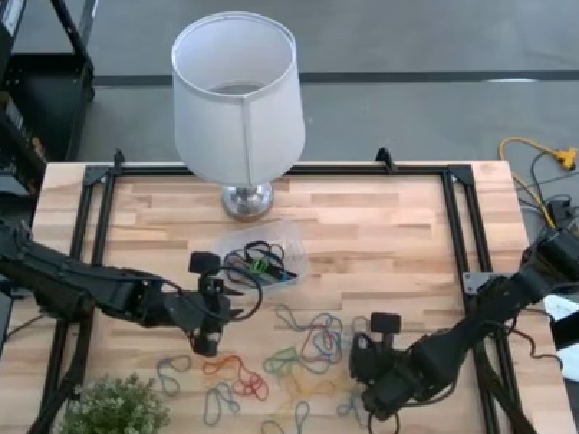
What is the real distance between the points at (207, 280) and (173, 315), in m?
0.158
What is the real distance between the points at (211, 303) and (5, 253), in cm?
31.9
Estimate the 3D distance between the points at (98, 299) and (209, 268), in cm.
19.7
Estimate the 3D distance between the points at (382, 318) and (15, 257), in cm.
63.5
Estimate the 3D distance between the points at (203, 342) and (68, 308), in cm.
30.0
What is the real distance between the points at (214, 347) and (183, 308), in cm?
15.4
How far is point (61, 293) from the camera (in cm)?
88.8
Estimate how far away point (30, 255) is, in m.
0.677
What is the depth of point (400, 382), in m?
0.736
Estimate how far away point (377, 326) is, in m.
0.870
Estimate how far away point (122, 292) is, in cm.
71.7
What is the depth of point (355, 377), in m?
0.822
